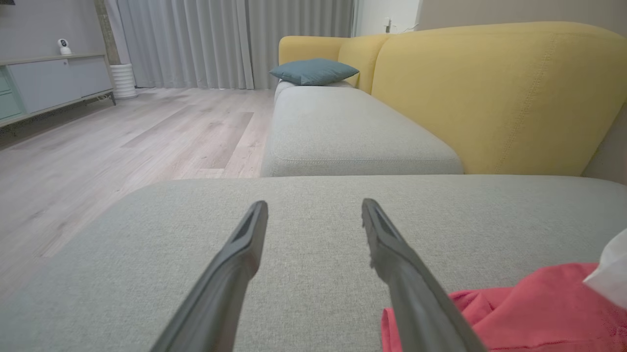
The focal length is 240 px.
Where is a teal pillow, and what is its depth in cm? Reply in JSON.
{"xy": [316, 71], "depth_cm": 157.6}
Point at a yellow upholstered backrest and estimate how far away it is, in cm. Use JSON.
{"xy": [512, 88], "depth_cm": 55.0}
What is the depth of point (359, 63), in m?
1.737
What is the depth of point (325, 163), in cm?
60.5
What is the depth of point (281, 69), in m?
1.708
